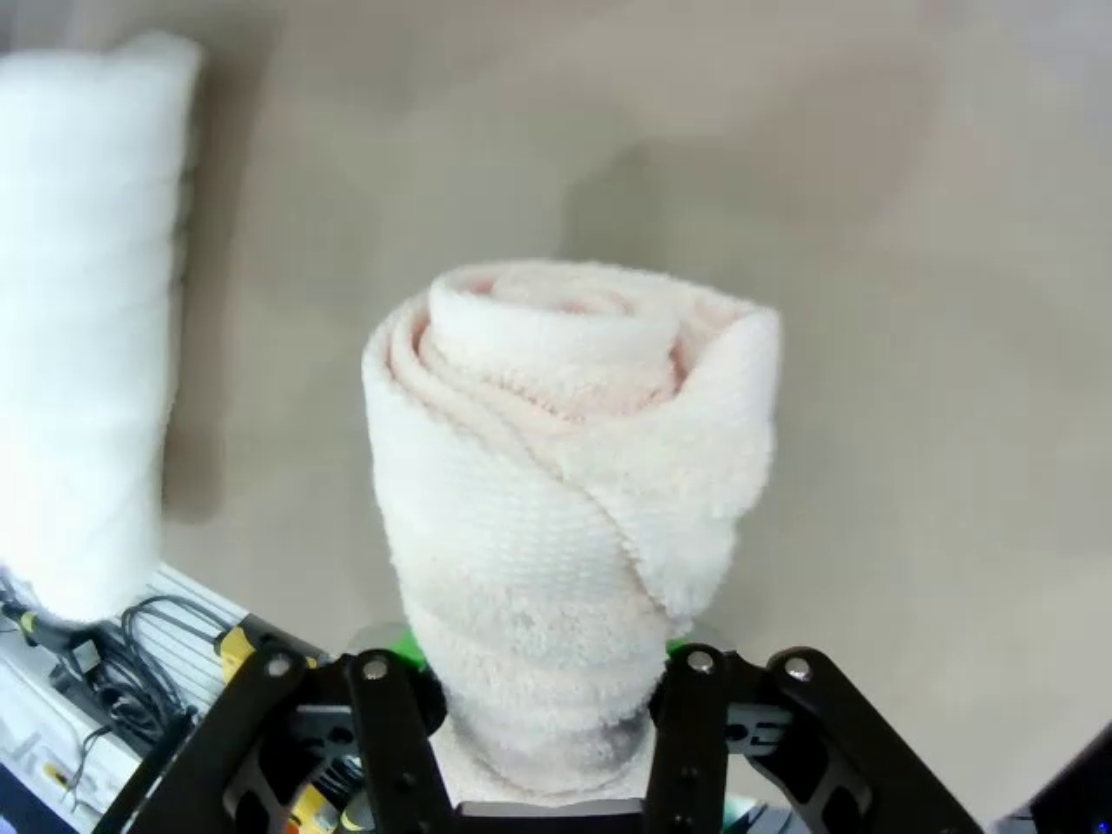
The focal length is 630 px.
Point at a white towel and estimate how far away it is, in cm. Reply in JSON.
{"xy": [569, 416], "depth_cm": 8.7}
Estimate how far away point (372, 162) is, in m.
0.176
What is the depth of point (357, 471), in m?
0.224
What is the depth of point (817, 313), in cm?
17.1
